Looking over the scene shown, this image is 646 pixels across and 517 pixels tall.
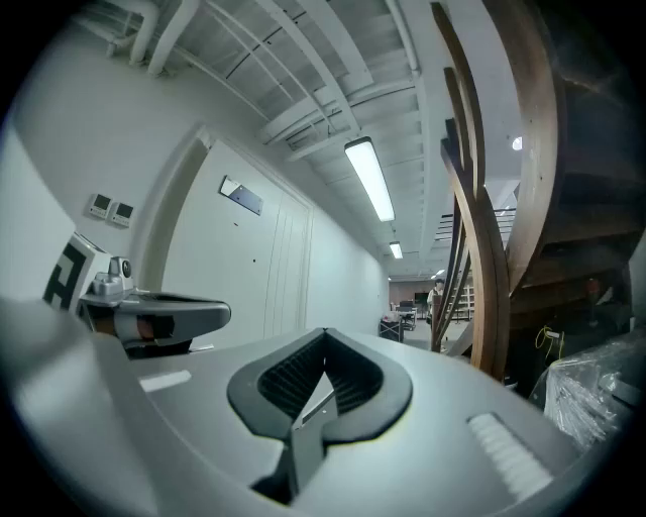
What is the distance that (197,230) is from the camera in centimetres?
53.6

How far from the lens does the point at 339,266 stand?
5.822 feet

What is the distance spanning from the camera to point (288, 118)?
746 millimetres

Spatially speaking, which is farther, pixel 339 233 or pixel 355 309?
pixel 355 309

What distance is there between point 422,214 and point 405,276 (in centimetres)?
253.7

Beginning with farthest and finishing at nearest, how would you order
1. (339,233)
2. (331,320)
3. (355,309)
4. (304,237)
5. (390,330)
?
(390,330), (355,309), (339,233), (331,320), (304,237)

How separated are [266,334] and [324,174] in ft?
5.209

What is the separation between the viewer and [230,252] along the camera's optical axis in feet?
2.242

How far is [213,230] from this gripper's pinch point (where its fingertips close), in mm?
729

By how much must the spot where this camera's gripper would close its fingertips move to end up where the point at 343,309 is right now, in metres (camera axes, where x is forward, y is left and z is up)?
(1.684, -0.233, -0.600)

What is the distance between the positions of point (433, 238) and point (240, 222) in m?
2.773

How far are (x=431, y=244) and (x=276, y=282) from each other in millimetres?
2846

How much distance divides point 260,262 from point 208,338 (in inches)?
19.16

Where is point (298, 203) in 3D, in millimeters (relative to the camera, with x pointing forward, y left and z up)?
(1202, 221, 432)

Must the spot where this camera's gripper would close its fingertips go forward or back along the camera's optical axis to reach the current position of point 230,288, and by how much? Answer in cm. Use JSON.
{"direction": "forward", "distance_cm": 56.4}

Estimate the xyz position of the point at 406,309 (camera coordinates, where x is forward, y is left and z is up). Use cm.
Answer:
(408.0, -241.0, -159.2)

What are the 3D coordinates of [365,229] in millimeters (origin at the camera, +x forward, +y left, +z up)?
(2847, -783, 505)

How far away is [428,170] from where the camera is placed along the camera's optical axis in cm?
106.8

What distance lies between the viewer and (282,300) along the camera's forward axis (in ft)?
3.244

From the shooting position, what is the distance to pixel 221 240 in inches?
25.20

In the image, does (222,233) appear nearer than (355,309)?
Yes

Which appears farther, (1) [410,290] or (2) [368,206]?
(1) [410,290]

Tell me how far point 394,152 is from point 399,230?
1807 millimetres

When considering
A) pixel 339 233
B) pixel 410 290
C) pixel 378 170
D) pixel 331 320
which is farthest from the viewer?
pixel 410 290

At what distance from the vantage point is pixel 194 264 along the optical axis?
521mm

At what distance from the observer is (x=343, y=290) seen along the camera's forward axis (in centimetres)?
183.1

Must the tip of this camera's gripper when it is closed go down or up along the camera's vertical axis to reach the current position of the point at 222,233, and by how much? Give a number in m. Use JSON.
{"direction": "up", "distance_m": 0.160}
